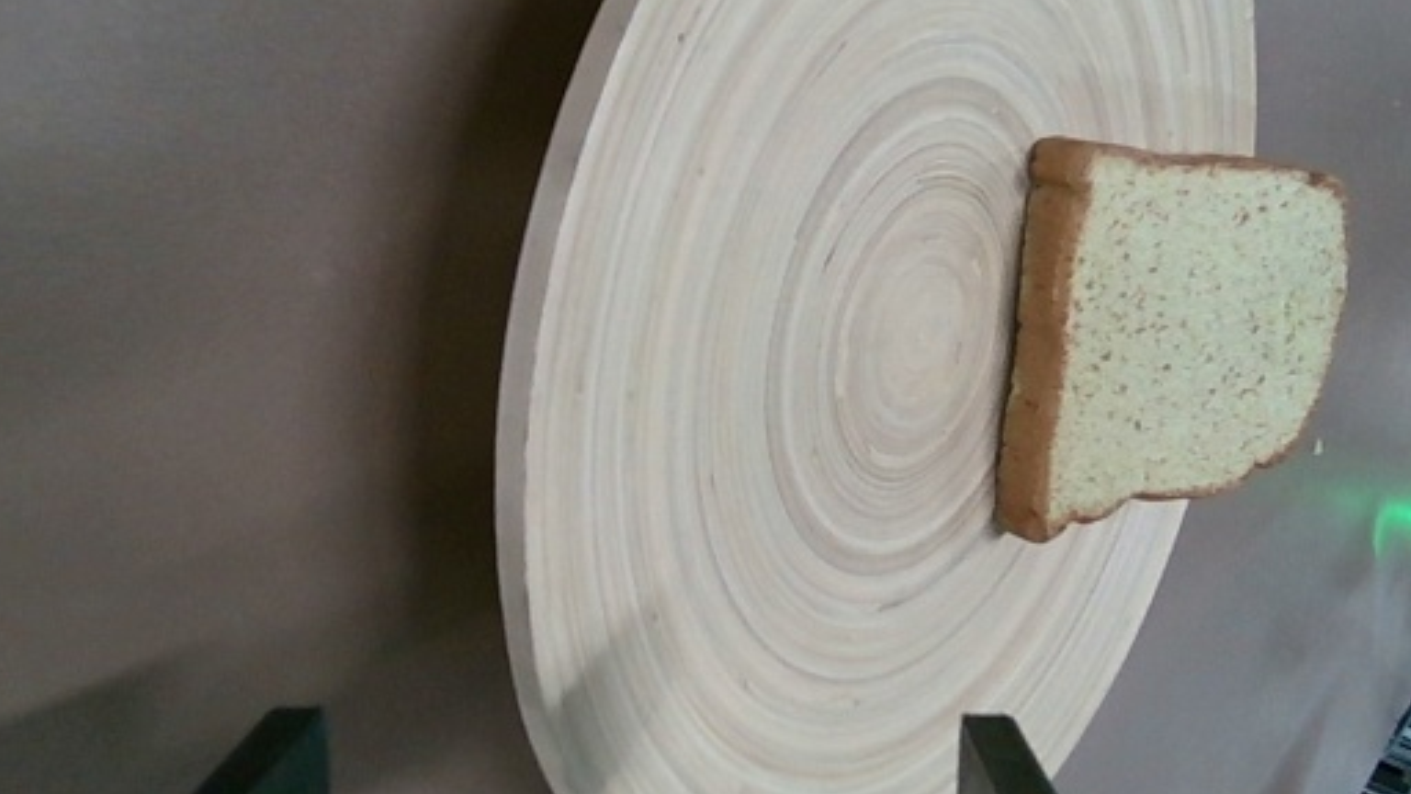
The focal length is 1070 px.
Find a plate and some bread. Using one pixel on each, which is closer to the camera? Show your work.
Plate: pixel (789, 376), depth ≈ 24.1 cm
Bread: pixel (1180, 334), depth ≈ 32.3 cm
Comparison: 24.1 < 32.3
Closer to the camera: plate
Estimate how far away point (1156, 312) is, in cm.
31.5
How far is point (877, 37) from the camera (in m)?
0.233
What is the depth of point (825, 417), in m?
0.255
